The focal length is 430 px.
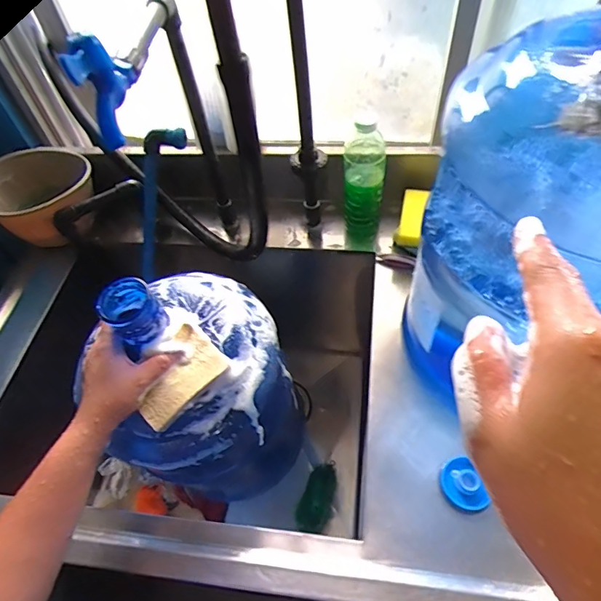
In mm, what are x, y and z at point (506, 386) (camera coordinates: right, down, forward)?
(76, 32, 159)

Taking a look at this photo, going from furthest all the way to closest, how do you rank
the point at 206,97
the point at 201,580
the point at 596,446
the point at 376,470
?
1. the point at 206,97
2. the point at 376,470
3. the point at 201,580
4. the point at 596,446

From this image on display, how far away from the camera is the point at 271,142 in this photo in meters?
0.750

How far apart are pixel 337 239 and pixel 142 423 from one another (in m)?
0.457

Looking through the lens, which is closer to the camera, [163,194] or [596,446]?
[596,446]

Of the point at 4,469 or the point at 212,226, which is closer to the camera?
the point at 4,469

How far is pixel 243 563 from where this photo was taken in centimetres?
46.5

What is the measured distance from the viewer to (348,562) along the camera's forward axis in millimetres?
459

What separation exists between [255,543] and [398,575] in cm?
15.8

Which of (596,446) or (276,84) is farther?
(276,84)

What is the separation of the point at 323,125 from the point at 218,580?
0.697 meters

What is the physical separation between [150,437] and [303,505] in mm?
414

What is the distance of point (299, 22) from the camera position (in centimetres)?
46.8

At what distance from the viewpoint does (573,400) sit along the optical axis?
0.438 feet

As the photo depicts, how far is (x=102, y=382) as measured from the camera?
1.391 feet

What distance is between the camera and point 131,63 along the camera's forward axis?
387mm

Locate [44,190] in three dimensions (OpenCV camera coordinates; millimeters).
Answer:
(-431, -185, 729)

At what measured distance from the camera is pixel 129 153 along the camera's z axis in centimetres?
70.5

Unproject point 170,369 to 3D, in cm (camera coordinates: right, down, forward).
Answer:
(-13.7, 7.3, 45.6)

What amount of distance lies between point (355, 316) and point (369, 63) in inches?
19.27

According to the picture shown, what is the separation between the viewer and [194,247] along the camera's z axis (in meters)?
0.741

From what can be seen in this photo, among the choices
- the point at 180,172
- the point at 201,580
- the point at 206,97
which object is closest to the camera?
the point at 201,580

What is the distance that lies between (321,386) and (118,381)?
0.595m
